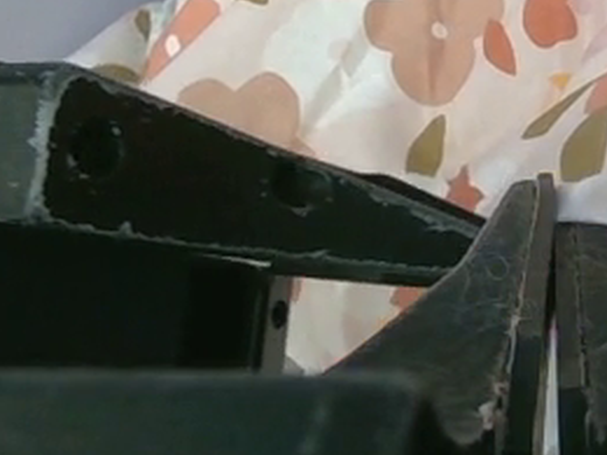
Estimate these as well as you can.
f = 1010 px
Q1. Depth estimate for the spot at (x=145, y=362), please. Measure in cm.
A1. 17.2

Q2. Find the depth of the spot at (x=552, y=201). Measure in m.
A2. 0.134

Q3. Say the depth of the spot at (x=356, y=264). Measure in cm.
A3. 16.7

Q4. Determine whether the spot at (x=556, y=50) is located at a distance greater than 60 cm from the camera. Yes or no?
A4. No

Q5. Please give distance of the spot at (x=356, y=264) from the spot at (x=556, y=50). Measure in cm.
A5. 21.1

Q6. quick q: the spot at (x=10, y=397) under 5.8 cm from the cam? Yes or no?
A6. Yes

